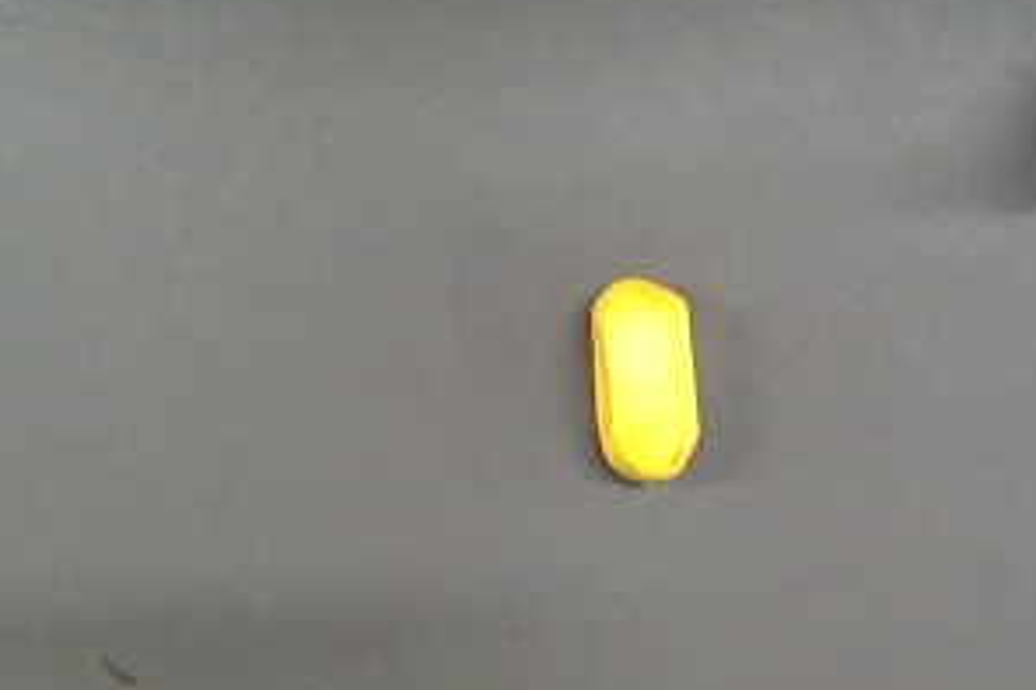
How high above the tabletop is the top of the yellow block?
It reaches 1.8 inches.
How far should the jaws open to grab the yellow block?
That'd be about 1.5 inches.
